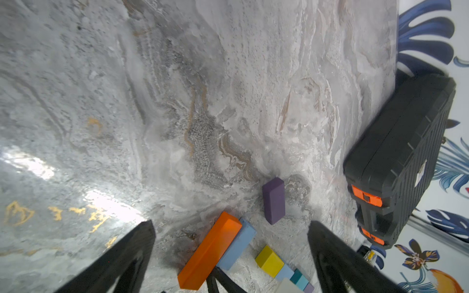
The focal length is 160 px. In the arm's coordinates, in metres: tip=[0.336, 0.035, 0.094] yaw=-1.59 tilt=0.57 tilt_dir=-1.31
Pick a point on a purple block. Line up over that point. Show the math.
Purple block: at (274, 200)
Where the gripper would land: (187, 169)
Error right in the picture ≈ 0.110 m
Error up in the picture ≈ -0.070 m
Picture right, in the arm's axes = (cos(yaw), sin(yaw)) = (cos(-1.59), sin(-1.59)) = (-0.019, -1.000)
Picture up, in the arm's axes = (-sin(yaw), cos(yaw)) = (1.000, -0.019)
Move = error right × picture right + error up × picture up = 0.110 × (-0.019, -1.000) + (-0.070) × (1.000, -0.019) = (-0.072, -0.109) m
Target = tip + move = (0.336, 0.035) + (-0.072, -0.109) = (0.264, -0.074) m
Distance to move = √((-0.072)² + (-0.109)²) = 0.131 m
Lined up before the move (within 0.02 m)? 0.131 ≥ 0.02, so no
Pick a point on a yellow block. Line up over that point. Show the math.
Yellow block: at (269, 260)
Where the gripper would land: (187, 169)
Error right in the picture ≈ 0.113 m
Error up in the picture ≈ -0.178 m
Picture right, in the arm's axes = (cos(yaw), sin(yaw)) = (cos(-1.59), sin(-1.59)) = (-0.019, -1.000)
Picture up, in the arm's axes = (-sin(yaw), cos(yaw)) = (1.000, -0.019)
Move = error right × picture right + error up × picture up = 0.113 × (-0.019, -1.000) + (-0.178) × (1.000, -0.019) = (-0.180, -0.110) m
Target = tip + move = (0.336, 0.035) + (-0.180, -0.110) = (0.156, -0.075) m
Distance to move = √((-0.180)² + (-0.110)²) = 0.211 m
Lined up before the move (within 0.02 m)? 0.211 ≥ 0.02, so no
